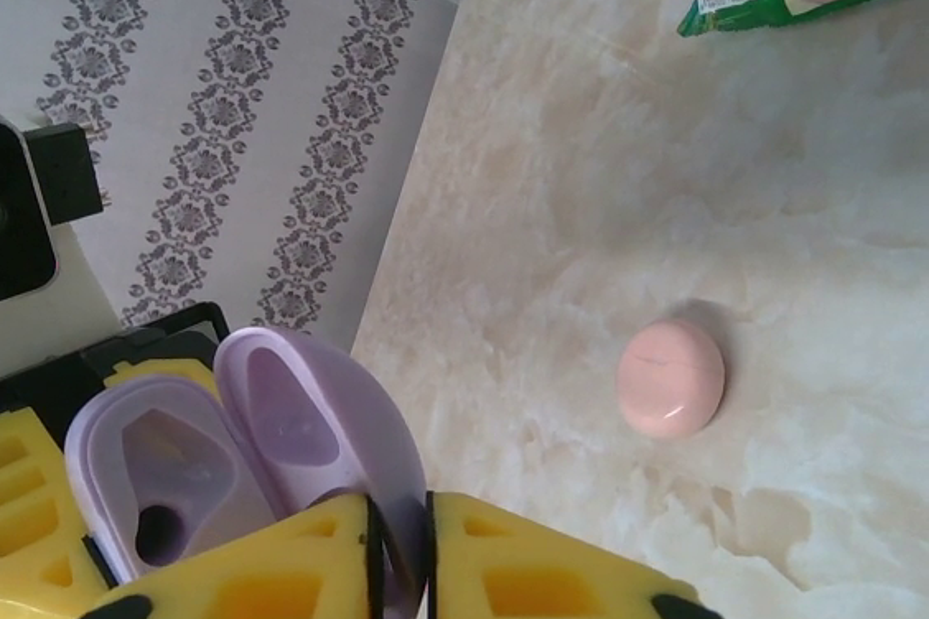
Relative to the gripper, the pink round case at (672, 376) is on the right.
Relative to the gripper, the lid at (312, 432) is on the left.
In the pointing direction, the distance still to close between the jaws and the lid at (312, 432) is 1.0 centimetres.
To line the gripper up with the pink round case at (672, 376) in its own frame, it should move 10.6 centimetres right and 7.1 centimetres down.
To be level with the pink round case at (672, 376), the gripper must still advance 14.2 centimetres.
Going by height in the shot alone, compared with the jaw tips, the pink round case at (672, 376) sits higher.
